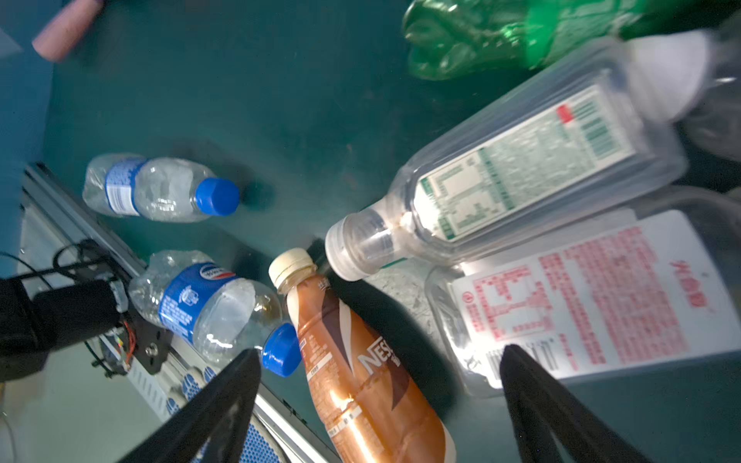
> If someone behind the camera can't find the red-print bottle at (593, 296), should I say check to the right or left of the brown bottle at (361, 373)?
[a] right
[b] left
a
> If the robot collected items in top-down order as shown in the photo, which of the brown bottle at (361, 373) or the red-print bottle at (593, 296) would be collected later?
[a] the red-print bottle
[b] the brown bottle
b
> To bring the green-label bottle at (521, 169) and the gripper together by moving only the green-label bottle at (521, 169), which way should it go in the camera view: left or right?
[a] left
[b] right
a
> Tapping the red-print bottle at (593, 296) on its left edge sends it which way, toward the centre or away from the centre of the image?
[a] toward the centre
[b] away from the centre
b
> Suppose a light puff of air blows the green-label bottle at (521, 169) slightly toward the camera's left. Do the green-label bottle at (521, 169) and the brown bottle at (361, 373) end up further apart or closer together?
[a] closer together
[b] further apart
a
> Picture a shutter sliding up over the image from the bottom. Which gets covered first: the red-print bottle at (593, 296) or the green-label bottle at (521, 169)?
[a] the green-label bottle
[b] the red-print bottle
b
